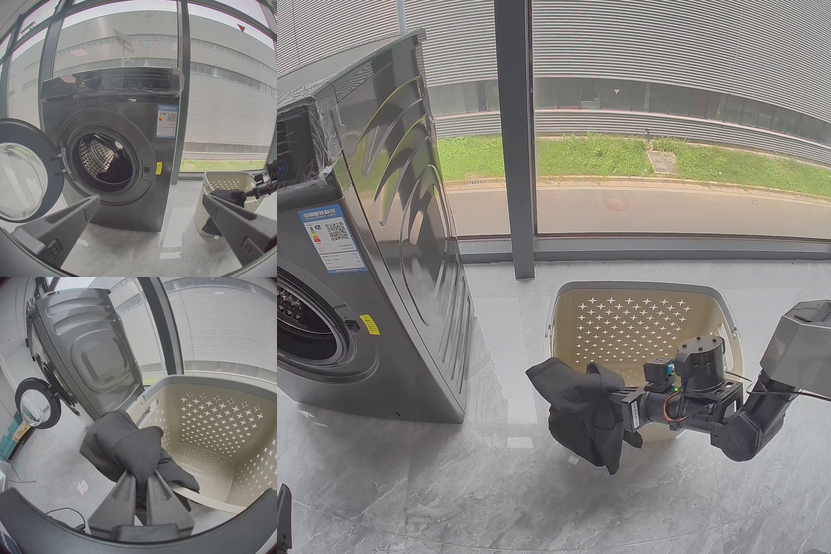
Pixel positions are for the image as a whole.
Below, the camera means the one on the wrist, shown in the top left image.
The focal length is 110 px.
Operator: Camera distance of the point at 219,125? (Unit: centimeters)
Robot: Approx. 90.3cm.
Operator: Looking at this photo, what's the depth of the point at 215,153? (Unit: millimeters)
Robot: Approx. 1001mm.
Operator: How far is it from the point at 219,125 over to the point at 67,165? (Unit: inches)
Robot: Approx. 49.1in.
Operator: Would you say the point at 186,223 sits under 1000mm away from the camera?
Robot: Yes.
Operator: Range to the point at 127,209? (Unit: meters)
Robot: Approx. 0.490m.
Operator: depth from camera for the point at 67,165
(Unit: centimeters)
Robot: Approx. 47.6cm.
